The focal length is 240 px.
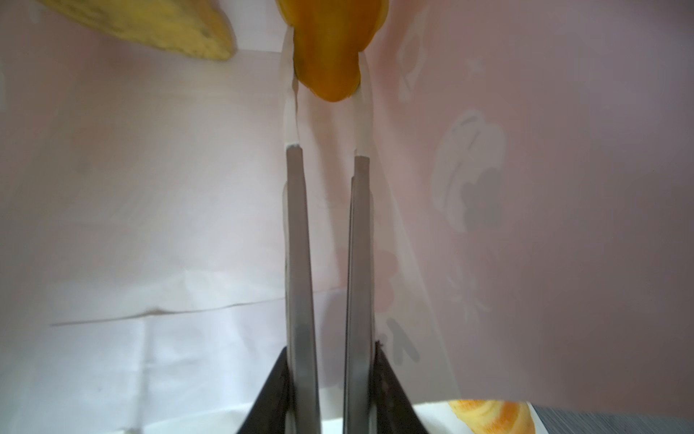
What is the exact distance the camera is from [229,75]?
0.672 ft

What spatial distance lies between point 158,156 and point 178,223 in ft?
0.172

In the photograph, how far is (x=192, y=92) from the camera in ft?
0.649

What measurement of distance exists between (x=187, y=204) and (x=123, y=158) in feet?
0.187

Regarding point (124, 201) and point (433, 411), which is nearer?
point (124, 201)

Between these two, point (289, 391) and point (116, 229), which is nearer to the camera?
point (289, 391)

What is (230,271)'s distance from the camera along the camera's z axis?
189 mm

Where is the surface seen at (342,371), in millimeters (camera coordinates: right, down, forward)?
(9, 110, 188)

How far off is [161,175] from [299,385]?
0.185 meters

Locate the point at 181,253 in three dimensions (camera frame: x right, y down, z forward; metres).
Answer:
(-0.114, 0.024, 0.184)

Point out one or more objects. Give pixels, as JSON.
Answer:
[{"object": "glossy orange-yellow toy pastry", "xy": [330, 45]}]

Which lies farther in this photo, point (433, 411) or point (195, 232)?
point (433, 411)

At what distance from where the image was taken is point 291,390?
0.075 m

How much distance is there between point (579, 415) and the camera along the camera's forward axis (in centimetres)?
25.5

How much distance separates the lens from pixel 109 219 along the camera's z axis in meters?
0.180

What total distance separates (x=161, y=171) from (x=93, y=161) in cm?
4.7

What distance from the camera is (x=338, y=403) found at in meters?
0.167

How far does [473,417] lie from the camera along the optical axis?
201 mm
